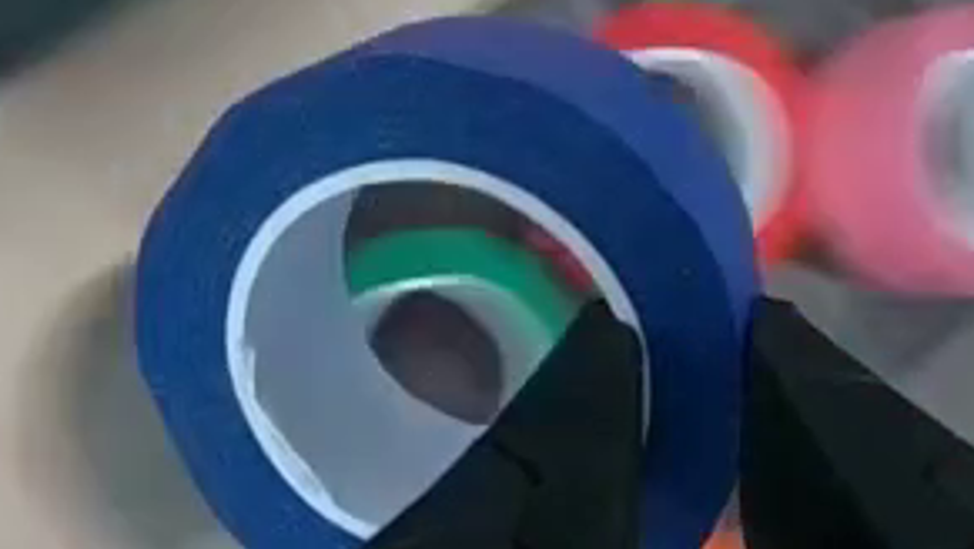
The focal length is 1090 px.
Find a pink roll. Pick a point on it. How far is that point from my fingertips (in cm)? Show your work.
Where the fingertips would meet: at (692, 351), depth ≈ 10.9 cm
Pink roll: at (938, 155), depth ≈ 22.2 cm
Forward = object depth - fingertip depth = 22.2 - 10.9 = 11.3 cm
Right of the fingertips ≈ 6.1 cm
Down from the fingertips ≈ -2.1 cm
Straight-line distance = sqrt(forward^2 + right^2 + down^2) = sqrt(11.3^2 + 6.1^2 + (-2.1)^2) = 13.0 cm
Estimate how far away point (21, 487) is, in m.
0.230
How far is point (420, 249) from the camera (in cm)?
21.5
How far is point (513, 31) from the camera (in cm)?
11.5
